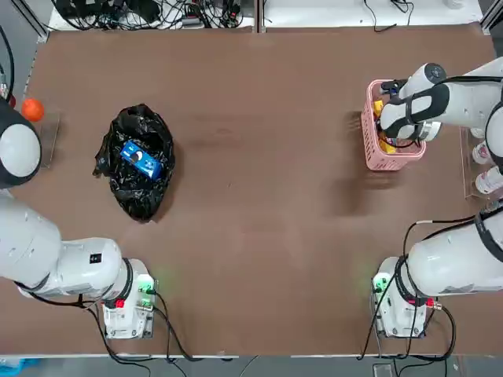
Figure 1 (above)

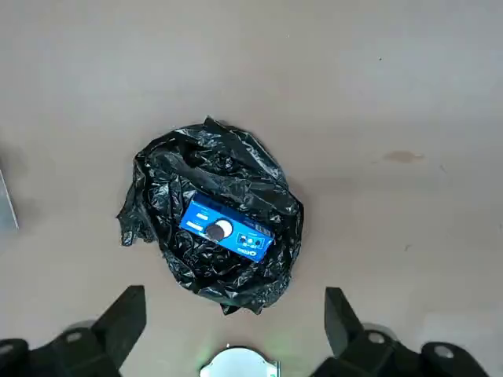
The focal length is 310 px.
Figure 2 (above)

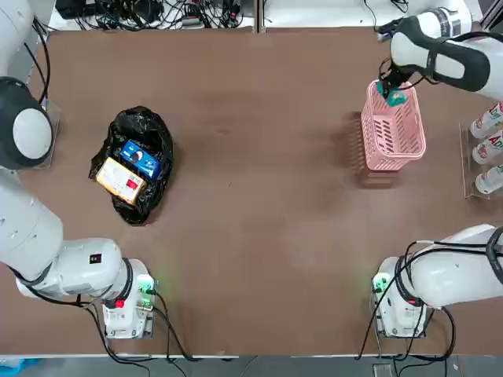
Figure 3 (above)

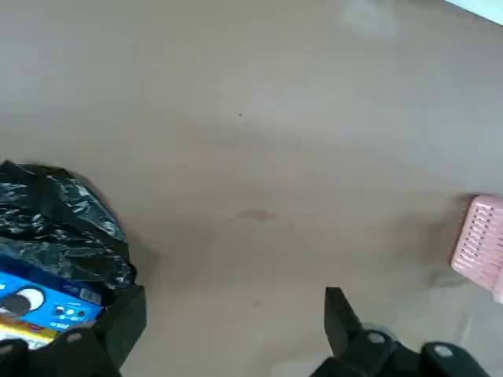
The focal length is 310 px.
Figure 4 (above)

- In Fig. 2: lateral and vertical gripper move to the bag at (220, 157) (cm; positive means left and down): +5, -6
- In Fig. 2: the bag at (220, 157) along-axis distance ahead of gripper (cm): 37
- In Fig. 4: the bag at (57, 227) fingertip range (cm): 34
